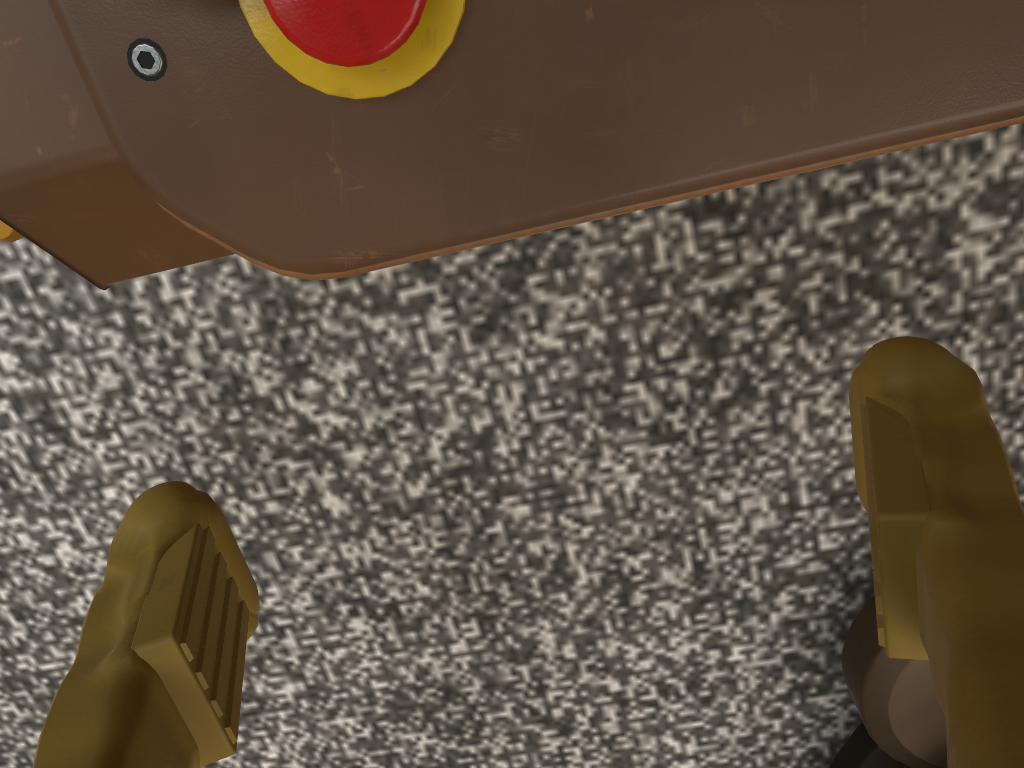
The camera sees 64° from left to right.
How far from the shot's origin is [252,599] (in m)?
0.138

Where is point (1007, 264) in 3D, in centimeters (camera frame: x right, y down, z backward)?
(23.3, -5.6, -38.2)

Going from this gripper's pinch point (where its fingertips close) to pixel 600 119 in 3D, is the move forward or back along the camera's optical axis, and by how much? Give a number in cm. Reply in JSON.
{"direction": "forward", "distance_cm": 4.1}

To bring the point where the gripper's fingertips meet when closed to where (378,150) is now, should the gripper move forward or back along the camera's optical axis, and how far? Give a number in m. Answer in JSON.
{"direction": "forward", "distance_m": 0.046}

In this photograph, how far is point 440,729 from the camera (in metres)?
0.525

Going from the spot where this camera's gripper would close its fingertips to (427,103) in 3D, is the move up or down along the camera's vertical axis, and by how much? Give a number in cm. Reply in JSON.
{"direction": "up", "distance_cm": 7.8}

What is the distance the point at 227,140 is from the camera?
0.181 m

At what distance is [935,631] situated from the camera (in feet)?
0.274

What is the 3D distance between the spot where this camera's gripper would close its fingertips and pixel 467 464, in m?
0.308

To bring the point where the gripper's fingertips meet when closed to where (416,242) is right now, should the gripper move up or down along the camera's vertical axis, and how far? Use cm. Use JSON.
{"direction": "up", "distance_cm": 5.0}

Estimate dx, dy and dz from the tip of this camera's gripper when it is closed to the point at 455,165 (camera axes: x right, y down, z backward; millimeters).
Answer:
(-16, -66, -47)

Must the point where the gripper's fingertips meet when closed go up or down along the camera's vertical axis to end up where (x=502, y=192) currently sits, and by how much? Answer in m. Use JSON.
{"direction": "up", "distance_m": 0.060}

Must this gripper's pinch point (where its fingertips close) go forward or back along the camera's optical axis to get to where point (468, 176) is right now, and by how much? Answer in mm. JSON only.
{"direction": "forward", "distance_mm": 48}

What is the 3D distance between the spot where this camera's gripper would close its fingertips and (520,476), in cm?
31.0

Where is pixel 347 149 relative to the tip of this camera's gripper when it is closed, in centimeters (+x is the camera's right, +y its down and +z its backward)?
(-4.0, -6.9, -4.6)

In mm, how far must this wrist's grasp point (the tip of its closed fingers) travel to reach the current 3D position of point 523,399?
288

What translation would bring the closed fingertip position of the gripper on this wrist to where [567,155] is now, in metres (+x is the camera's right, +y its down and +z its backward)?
(0.009, -0.067, -0.045)

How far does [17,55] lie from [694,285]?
0.933 feet

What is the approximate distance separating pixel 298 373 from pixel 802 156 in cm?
30.3

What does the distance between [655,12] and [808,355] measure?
0.274m
